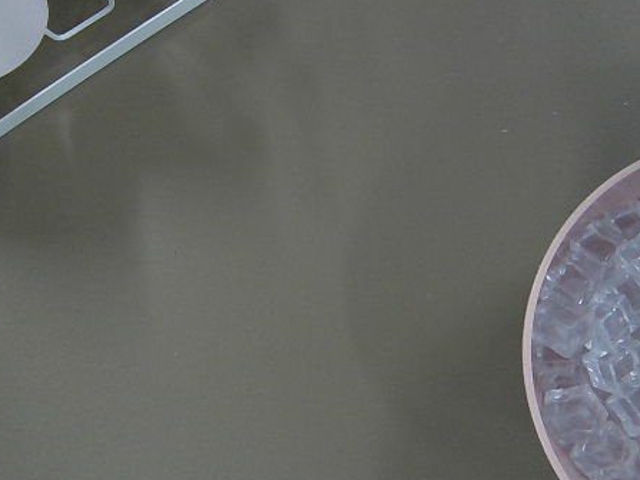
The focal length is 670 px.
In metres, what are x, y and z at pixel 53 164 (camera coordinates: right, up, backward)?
(-0.167, 0.048, -0.425)

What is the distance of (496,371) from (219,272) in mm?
174

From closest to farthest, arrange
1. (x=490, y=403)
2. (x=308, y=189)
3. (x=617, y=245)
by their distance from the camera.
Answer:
1. (x=617, y=245)
2. (x=490, y=403)
3. (x=308, y=189)

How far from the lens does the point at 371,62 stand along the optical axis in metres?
0.41

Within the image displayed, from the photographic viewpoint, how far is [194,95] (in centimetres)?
42.2

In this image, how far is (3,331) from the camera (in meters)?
0.41

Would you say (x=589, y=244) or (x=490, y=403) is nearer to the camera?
(x=589, y=244)

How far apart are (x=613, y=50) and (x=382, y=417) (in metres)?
0.26

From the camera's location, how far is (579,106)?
398 millimetres

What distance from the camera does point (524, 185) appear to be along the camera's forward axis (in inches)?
15.57

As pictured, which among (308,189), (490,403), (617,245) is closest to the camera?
(617,245)

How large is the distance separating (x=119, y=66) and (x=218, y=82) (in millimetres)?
65

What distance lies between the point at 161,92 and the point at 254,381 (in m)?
0.19

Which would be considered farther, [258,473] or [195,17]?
[195,17]

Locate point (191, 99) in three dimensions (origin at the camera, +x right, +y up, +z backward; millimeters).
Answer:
(-81, 88, -422)

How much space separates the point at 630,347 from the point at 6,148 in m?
0.39

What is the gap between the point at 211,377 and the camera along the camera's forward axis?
15.70 inches

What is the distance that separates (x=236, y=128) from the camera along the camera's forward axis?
417mm

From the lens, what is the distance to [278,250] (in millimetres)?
405

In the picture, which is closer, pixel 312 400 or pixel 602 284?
pixel 602 284

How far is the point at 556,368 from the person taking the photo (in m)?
0.33

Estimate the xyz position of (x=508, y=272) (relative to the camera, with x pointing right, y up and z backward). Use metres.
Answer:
(0.112, -0.019, -0.390)

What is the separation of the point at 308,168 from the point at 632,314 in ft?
0.66
